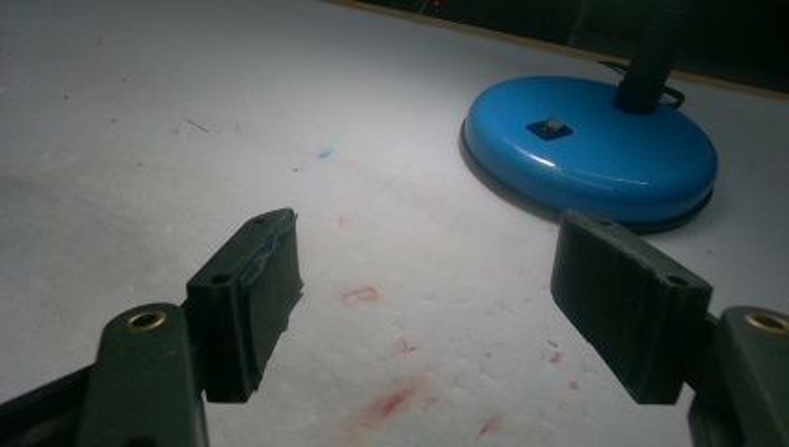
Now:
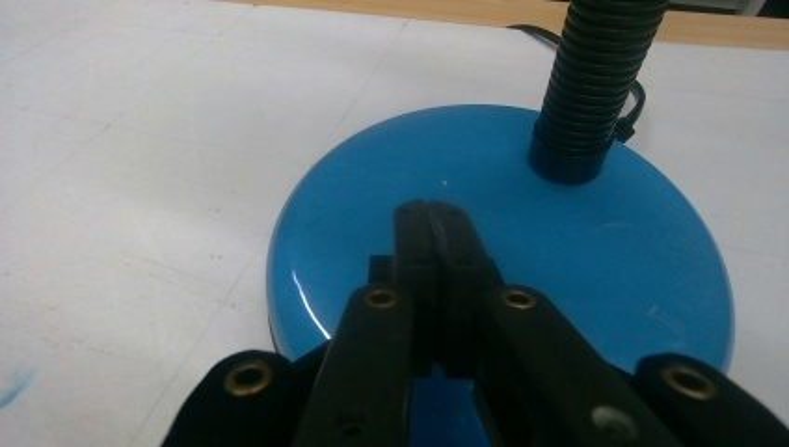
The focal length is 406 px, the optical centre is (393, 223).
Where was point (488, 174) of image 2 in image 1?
[590, 103]
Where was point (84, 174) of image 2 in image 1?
[333, 82]
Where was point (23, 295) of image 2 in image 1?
[316, 122]
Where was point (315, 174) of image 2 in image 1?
[492, 89]
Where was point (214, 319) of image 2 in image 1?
[426, 148]
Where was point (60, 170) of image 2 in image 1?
[317, 78]
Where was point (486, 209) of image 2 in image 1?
[589, 114]
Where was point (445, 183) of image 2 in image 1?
[566, 102]
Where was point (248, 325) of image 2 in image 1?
[446, 153]
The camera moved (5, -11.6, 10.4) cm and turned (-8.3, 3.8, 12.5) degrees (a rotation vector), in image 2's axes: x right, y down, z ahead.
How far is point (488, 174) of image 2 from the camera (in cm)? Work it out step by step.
In image 1: (590, 103)
Lens distortion: small
Corrected for the turn = (590, 103) rotated by (8.3, -3.8, -12.5) degrees = (531, 1)
Disparity in y = 1 − 174 = -173 px
Pixels from centre = 1 − 223 = -222 px
Depth = (focal length × move down − pixels from centre × move ahead) ÷ disparity = (406 × (-11.6) − (-222) × 10.4) ÷ (-173) = (-4709.6 − (-2308.8)) ÷ (-173) = -2400.8 ÷ (-173) = 13.9 cm
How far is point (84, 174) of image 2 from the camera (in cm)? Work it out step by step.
In image 1: (333, 82)
Lens distortion: small
Corrected for the turn = (333, 82) rotated by (8.3, -3.8, -12.5) degrees = (262, 31)
Disparity in x = 262 − 84 = 178 px
Pixels from centre = 262 − 393 = -131 px
Depth = (focal length × move right − pixels from centre × move ahead) ÷ disparity = (406 × 5 − (-131) × 10.4) ÷ 178 = (2030 − (-1362.4)) ÷ 178 = 3392.4 ÷ 178 = 19.1 cm
